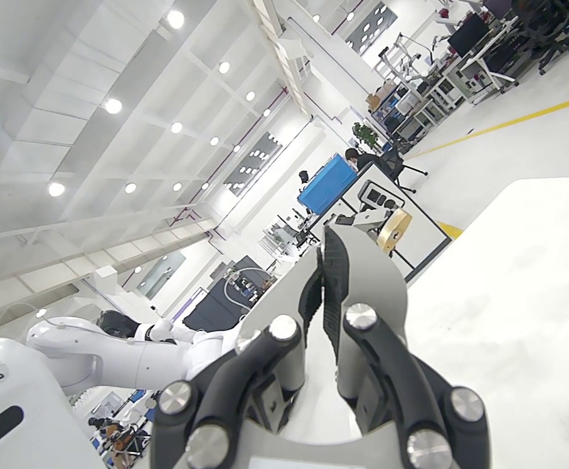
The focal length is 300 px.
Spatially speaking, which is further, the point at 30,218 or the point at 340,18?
the point at 340,18

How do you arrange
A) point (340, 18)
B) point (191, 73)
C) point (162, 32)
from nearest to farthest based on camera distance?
point (162, 32)
point (191, 73)
point (340, 18)

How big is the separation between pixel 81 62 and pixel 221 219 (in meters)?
4.036

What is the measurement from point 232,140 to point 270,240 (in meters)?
2.397

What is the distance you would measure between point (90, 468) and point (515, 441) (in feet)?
1.751

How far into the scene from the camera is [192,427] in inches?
2.55

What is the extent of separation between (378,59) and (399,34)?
0.622 metres

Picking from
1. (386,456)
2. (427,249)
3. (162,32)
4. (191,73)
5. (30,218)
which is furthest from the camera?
(191,73)

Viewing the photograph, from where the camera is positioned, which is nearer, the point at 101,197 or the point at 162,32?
the point at 162,32

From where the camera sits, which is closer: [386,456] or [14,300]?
[386,456]

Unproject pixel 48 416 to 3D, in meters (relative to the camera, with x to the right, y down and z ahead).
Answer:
(-0.323, 0.247, 0.391)

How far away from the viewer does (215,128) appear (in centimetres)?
578.1

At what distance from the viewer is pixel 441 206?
3.024 m

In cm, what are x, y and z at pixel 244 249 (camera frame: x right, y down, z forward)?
(-79.6, 30.4, 650.9)

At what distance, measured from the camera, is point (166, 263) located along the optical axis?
6532mm

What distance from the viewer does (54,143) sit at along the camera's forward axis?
338.4 cm

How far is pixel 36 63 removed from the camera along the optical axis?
8.879ft

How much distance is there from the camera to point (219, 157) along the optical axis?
21.895 feet

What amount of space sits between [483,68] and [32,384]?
5.978 metres

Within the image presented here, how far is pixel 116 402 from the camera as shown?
5.016m

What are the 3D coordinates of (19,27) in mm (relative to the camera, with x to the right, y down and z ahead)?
(-2186, -1709, 2401)

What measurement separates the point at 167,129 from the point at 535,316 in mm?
5187

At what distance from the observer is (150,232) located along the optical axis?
6.441 metres
